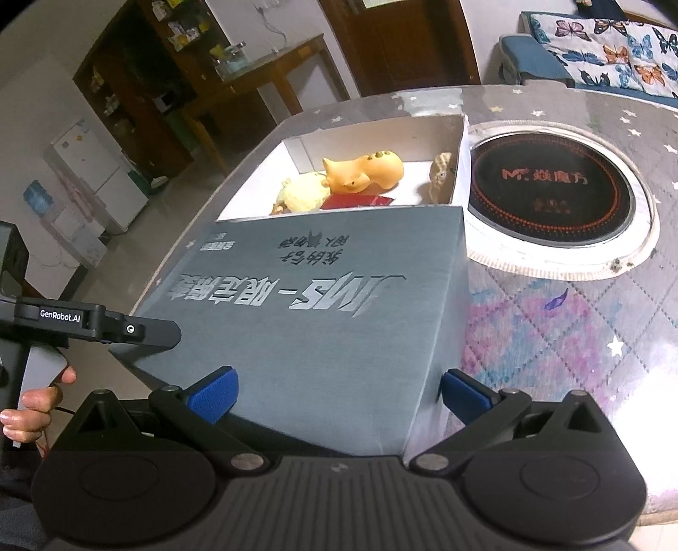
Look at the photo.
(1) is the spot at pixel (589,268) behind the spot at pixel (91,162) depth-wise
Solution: Nope.
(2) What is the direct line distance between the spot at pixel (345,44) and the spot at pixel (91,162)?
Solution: I get 274 centimeters.
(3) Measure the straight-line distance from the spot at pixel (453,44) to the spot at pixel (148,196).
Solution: About 353 centimeters, straight-line.
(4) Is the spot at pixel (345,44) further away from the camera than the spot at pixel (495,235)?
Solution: Yep.
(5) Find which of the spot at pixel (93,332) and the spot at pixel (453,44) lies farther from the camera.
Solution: That's the spot at pixel (453,44).
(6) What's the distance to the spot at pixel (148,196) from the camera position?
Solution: 318 centimeters.
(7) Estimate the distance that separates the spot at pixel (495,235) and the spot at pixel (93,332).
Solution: Somewhere around 33 centimeters.
